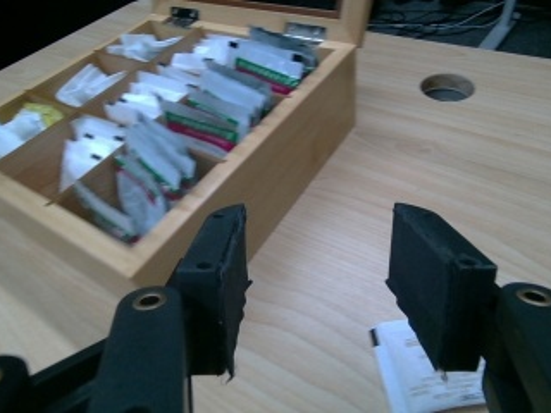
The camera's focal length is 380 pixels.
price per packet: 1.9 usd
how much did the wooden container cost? can't tell from the photo
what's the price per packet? each packet costs 1.9 usd.
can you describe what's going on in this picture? a black two-fingered gripper is held open over a light wooden table, with a small white packet near its right finger. to the left is an open wooden box split into compartments, filled with lots of little packets. there's a round hole in the table towards the back and some cables in the background.
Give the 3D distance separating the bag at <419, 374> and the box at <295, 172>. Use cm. 14.8 centimeters
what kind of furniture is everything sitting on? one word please table
